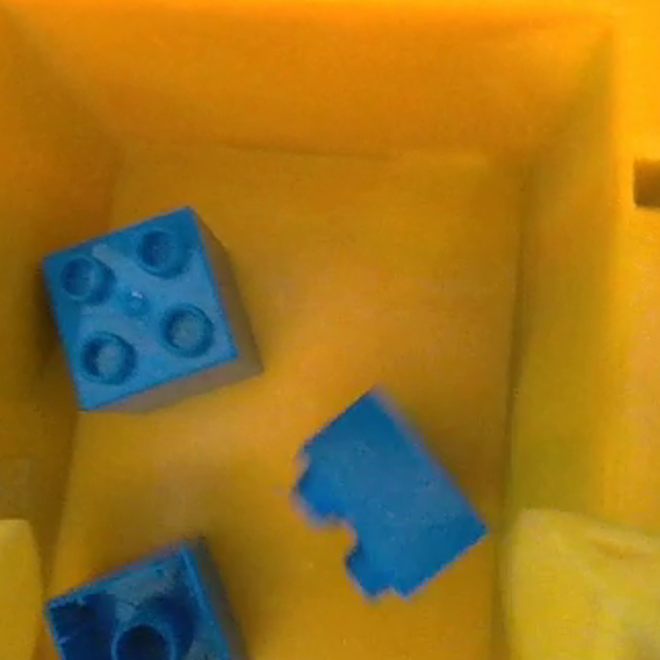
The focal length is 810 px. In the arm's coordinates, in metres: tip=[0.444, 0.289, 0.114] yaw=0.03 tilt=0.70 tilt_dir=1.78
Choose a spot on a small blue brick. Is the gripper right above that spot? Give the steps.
Small blue brick: pixel (375, 480)
Spot straight below the gripper: (324, 514)
Error right in the picture ≈ 0.009 m
Error up in the picture ≈ 0.007 m
Picture right, in the arm's axes = (cos(yaw), sin(yaw)) = (cos(0.03), sin(0.03)) = (1.000, 0.030)
Picture up, in the arm's axes = (-sin(yaw), cos(yaw)) = (-0.030, 1.000)
Move = error right × picture right + error up × picture up = 0.009 × (1.000, 0.030) + 0.007 × (-0.030, 1.000) = (0.009, 0.007) m
Goal = tip + move = (0.444, 0.289) + (0.009, 0.007) = (0.453, 0.296) m
Distance to move = √(0.009² + 0.007²) = 0.011 m
Lined up (within 0.02 m)? 0.011 < 0.02, so yes
